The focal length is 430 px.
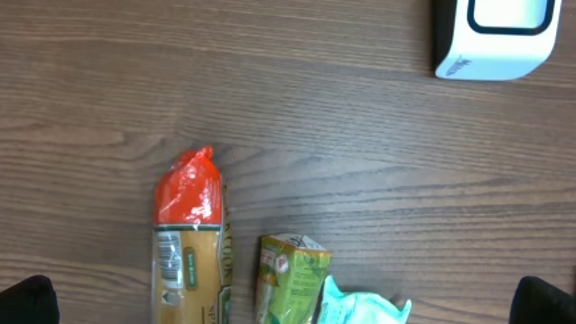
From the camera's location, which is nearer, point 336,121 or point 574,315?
point 574,315

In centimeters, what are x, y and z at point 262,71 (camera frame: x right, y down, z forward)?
(-2.5, -8.8, 41.6)

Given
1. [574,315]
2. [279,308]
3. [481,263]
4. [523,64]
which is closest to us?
[574,315]

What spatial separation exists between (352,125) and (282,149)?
71 mm

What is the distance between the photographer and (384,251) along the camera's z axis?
406 mm

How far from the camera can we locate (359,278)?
0.403 metres

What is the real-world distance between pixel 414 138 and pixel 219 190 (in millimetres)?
194

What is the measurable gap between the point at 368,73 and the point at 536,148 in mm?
179

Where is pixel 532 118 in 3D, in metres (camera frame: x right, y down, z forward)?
(0.240, -0.042, 0.425)

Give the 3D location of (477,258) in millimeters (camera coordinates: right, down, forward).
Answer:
(177, 90, 410)

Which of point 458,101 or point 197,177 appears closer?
point 197,177

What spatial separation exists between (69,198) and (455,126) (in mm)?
373

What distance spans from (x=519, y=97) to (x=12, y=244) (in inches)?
19.77

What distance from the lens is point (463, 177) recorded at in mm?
416

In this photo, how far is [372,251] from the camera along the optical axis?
406mm

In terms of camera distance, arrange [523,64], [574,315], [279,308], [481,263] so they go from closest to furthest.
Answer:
[574,315]
[279,308]
[523,64]
[481,263]

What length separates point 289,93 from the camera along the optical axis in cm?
41.5

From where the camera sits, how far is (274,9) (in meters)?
0.422

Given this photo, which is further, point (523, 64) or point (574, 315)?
point (523, 64)

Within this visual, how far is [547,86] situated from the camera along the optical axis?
42.9cm

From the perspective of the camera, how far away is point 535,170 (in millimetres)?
421

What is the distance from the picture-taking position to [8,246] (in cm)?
38.9

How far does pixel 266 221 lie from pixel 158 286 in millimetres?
110
